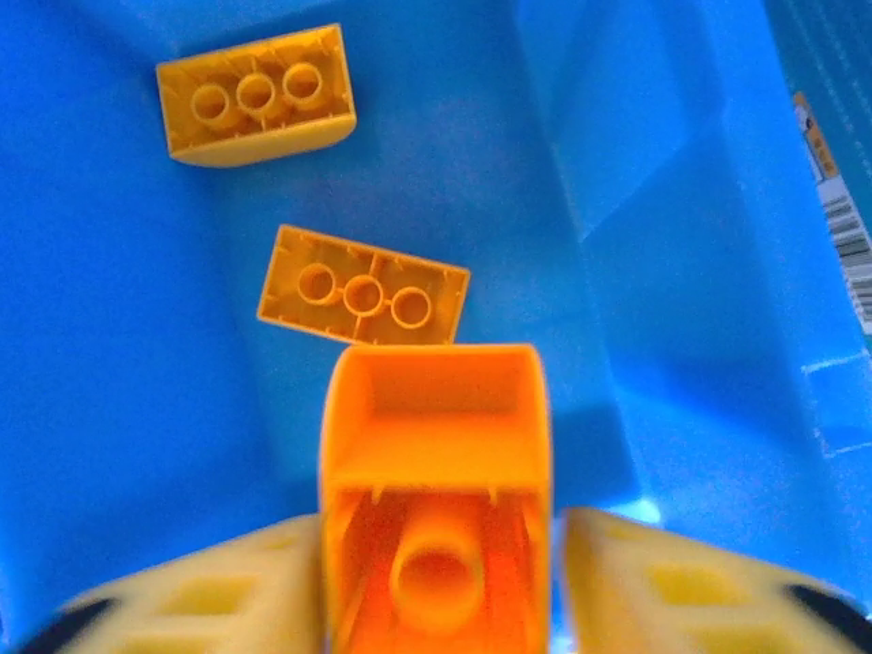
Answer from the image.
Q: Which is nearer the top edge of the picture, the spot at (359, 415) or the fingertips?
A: the spot at (359, 415)
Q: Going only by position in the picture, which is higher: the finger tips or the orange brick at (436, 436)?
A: the orange brick at (436, 436)
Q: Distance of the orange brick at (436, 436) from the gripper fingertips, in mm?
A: 19mm
